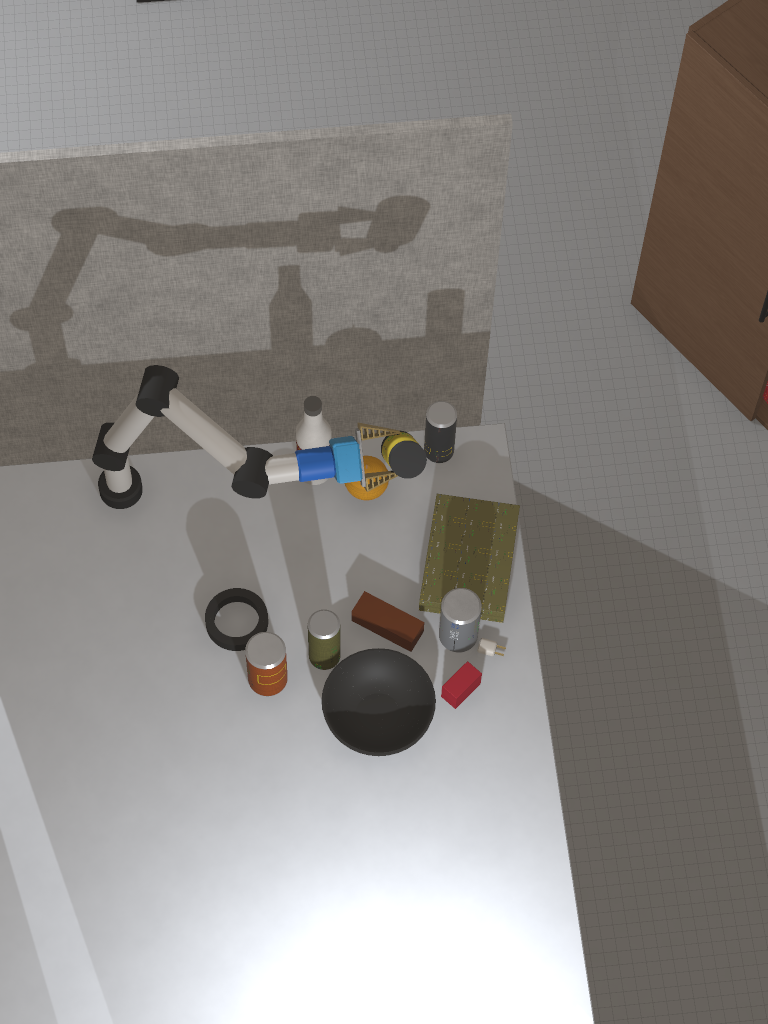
the bottle located at x=404, y=455/the spot at x=620, y=911 closer to camera: bottle located at x=404, y=455
the bowl located at x=378, y=702 depth (m): 3.7
dist the plug located at x=489, y=647 to the bottle located at x=404, y=455 (m): 0.4
distance camera to the plug located at x=489, y=647 (m): 3.8
